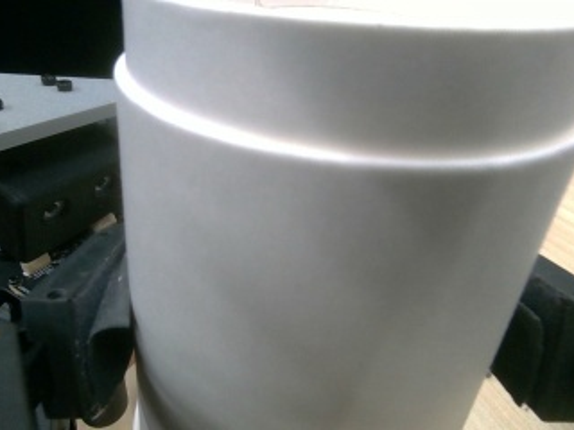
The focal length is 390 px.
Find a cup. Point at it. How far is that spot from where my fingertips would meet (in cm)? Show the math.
Where the fingertips would meet: at (288, 237), depth ≈ 11.2 cm
Cup: at (354, 269), depth ≈ 4.6 cm
Ahead = object depth − fingertip depth = 4.6 − 11.2 = -6.6 cm
Right of the fingertips ≈ 0.2 cm
Down from the fingertips ≈ 0.0 cm
Straight-line distance = √(ahead² + right² + down²) = √((-6.6)² + 0.2² + 0.0²) = 6.6 cm
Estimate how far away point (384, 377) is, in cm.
5.5
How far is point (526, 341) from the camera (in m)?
0.07
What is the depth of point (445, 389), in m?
0.06
